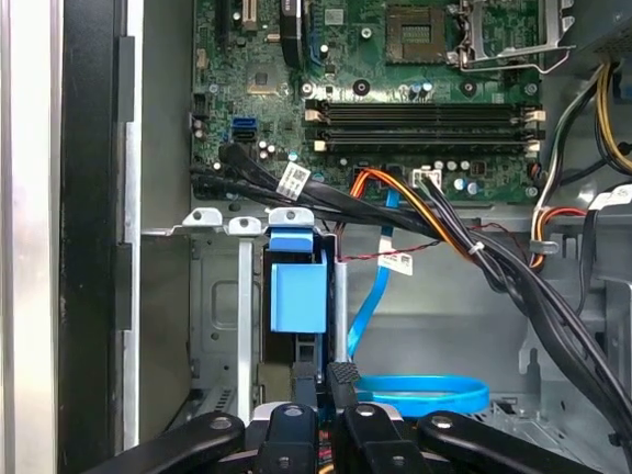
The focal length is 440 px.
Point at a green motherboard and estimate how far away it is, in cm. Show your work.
Location: (336, 112)
Edges: (196, 69), (538, 76)
Span in the image = √((538 − 196)² + (76 − 69)²) = 342 px
Actual span ≈ 24.2 cm
Distance from the camera = focal length × actual span / span in the image = 440 × 24.2 / 342 = 31.1 cm
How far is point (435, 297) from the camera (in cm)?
32.4
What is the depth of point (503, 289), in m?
0.25
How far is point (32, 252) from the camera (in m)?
0.34
